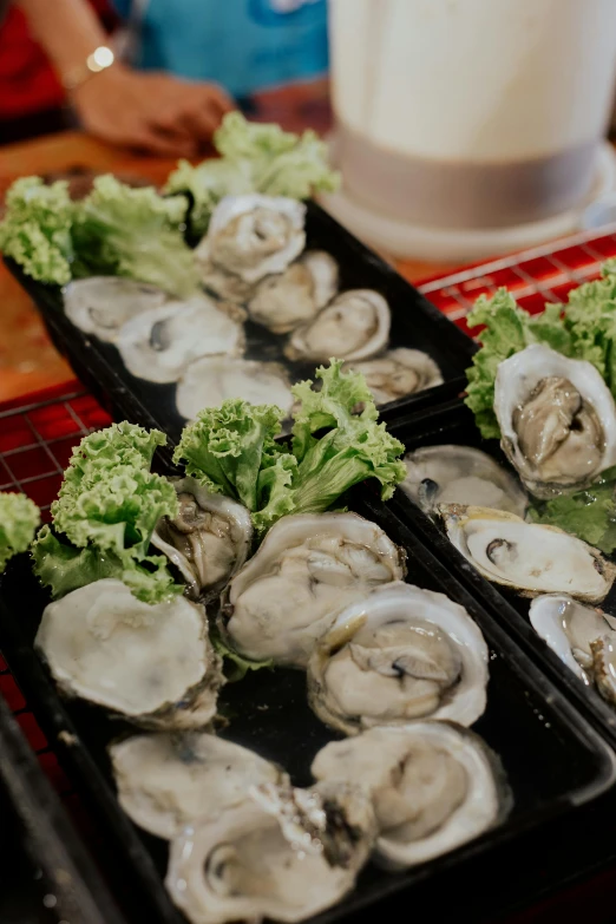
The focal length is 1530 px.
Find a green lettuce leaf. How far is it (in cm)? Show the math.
Position in the image: (110, 517)
Endpoints: (96, 578), (129, 425)
Apparent size = √((129 - 96)² + (578 - 425)²) = 157 px
Actual size ≈ 7.2 cm
Distance = focal length · actual size / apparent size = 1530 · 7.2 / 157 = 70.2 cm
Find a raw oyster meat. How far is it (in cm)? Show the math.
Position in the image: (418, 786)
Endpoints: (319, 753), (500, 812)
Apparent size = √((500 - 319)² + (812 - 753)²) = 190 px
Actual size ≈ 8.0 cm
Distance = focal length · actual size / apparent size = 1530 · 8.0 / 190 = 64.4 cm
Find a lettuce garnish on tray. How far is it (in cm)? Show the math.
Position in the image: (308, 457)
Endpoints: (176, 462), (398, 440)
Apparent size = √((398 - 176)² + (462 - 440)²) = 223 px
Actual size ≈ 10.9 cm
Distance = focal length · actual size / apparent size = 1530 · 10.9 / 223 = 74.8 cm
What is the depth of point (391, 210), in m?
1.08
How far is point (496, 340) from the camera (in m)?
0.83
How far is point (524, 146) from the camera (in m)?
1.01
